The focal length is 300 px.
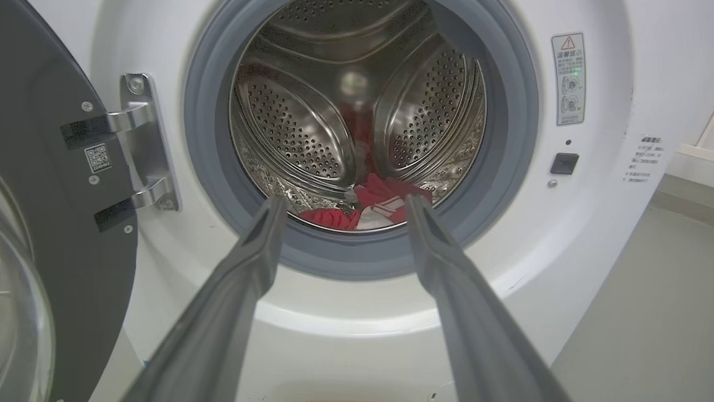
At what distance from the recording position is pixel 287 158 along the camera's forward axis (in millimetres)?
733

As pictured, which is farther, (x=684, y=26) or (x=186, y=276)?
(x=186, y=276)

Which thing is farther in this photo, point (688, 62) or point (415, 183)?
point (415, 183)

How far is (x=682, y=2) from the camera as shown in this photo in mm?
219

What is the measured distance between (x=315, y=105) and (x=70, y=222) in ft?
1.671

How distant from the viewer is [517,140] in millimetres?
295

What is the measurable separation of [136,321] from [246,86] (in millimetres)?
479

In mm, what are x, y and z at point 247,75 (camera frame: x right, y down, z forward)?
(-233, -268, 631)

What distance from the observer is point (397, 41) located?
59.9 centimetres

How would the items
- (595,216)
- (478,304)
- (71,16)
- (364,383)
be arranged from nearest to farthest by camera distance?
(478,304), (71,16), (595,216), (364,383)

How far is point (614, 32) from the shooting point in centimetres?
23.8

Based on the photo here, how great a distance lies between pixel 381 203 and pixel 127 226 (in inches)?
17.76

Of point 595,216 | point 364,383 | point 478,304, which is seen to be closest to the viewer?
point 478,304

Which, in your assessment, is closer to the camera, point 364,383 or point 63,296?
point 63,296

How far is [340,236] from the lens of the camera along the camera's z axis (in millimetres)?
440

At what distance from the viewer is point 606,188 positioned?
302mm

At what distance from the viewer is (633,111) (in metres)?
0.262

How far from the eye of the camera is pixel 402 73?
63.7 cm

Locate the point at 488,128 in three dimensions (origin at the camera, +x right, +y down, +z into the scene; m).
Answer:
(0.144, -0.079, 0.331)

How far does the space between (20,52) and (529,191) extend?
436mm

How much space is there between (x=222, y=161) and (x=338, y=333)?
0.872ft

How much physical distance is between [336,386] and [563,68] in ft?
1.653

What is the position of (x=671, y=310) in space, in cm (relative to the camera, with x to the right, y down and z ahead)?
(81.6, 28.6, 77.5)
